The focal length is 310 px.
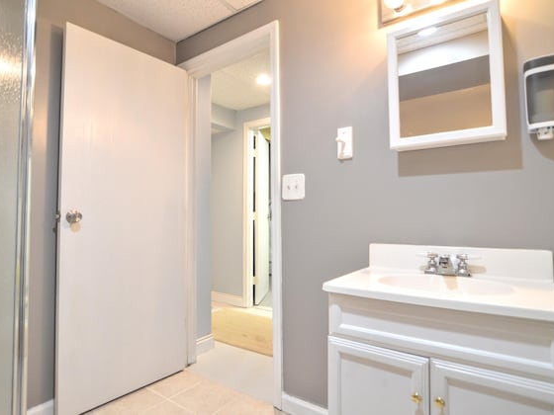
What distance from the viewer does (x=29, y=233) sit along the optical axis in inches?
47.0

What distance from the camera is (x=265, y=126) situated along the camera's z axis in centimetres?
352

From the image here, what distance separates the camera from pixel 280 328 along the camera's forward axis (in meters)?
1.58

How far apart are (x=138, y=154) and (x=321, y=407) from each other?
64.4 inches

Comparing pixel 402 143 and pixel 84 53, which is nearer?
pixel 402 143

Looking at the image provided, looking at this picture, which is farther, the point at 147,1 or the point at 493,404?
the point at 147,1

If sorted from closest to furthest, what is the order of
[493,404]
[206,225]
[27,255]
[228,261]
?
1. [493,404]
2. [27,255]
3. [206,225]
4. [228,261]

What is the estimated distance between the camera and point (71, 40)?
1521mm

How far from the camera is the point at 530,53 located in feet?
3.47

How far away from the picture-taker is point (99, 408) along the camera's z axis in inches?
61.6

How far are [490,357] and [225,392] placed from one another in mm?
1435

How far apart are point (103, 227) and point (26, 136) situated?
23.4 inches

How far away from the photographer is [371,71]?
136 cm

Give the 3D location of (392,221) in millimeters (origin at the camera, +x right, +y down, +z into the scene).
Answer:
(484, 60, 1300)

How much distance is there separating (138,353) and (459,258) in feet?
5.58

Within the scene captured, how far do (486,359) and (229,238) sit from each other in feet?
10.1

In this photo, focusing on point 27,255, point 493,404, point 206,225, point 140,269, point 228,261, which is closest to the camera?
point 493,404

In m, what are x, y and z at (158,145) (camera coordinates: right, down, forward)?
(-0.73, -0.38, 1.88)

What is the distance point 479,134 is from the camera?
108 cm

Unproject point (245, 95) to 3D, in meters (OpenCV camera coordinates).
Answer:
(-0.32, -1.14, 3.12)

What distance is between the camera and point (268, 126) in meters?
3.61

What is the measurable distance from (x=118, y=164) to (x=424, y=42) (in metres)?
1.58
